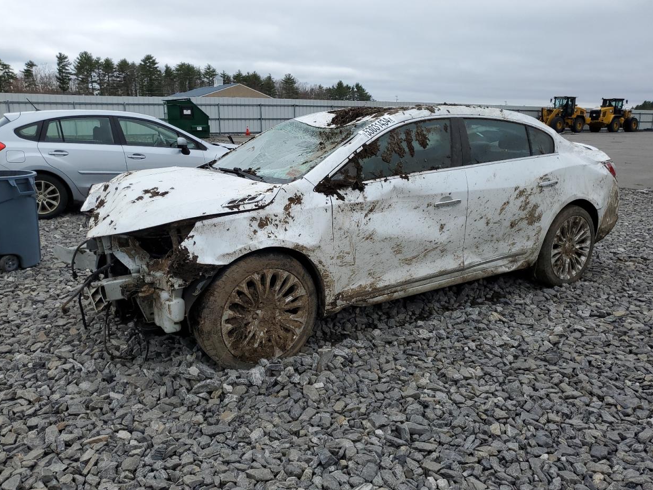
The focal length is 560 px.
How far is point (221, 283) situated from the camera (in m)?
3.38

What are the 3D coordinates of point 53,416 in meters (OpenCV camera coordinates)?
(-1.54, 0.97, 3.17)

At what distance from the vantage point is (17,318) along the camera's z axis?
4508 millimetres

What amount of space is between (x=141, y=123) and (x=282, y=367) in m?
6.42

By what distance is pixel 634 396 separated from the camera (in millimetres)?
3448

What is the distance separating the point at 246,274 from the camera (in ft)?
11.3

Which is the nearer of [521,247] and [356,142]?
[356,142]

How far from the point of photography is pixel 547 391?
11.4 feet

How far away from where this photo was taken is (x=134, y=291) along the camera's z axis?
11.1 ft

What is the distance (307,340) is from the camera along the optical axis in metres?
4.11

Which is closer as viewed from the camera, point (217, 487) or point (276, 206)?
point (217, 487)

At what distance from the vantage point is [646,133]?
135ft

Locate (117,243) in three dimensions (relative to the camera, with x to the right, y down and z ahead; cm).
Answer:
(-134, -1, 357)

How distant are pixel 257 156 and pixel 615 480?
10.6ft

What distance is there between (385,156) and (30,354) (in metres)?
2.86

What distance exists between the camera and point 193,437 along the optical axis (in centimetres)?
300

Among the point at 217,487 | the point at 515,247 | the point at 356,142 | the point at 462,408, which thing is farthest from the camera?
the point at 515,247

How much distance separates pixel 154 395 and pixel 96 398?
1.09 ft

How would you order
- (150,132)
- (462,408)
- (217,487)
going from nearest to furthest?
(217,487) < (462,408) < (150,132)

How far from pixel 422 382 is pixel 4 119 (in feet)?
24.8

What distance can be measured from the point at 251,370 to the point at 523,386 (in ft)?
5.67

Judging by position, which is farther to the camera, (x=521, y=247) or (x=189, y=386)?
(x=521, y=247)

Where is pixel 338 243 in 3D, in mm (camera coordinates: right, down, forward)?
(79, -9, 3759)
